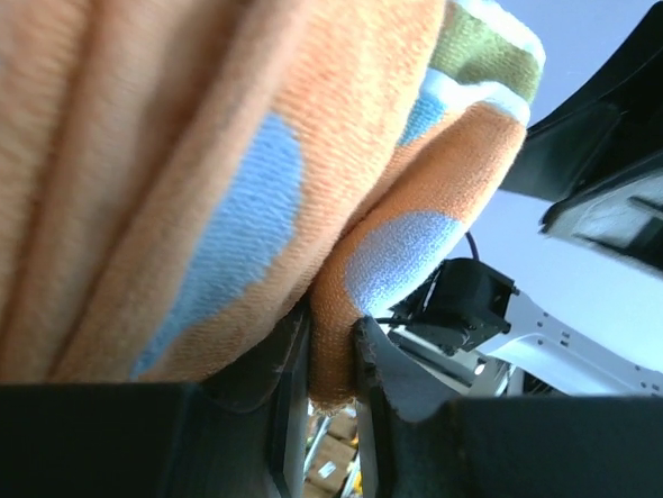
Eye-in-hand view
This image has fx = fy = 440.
1. Okay, how far behind the spot at (362, 141) does the spot at (480, 304) sit? No need to be exact. Reply in plain English.
Depth difference is 32 cm.
2. How far is the spot at (534, 319) from where the picture was taken? No need to be exact. Reply in plain English.
43 cm from the camera.
3. Is the spot at (616, 374) more remote from the camera than the spot at (232, 350)? Write 1 for yes and 0 for no.
1
4. How far away does the spot at (325, 462) sit from the point where this was shot? No need to be exact. Reply in plain English.
I'd estimate 213 cm.
5. How long would a straight line from the spot at (325, 462) to the spot at (355, 78) be? No need to be exact. Reply in plain English.
My estimate is 231 cm.
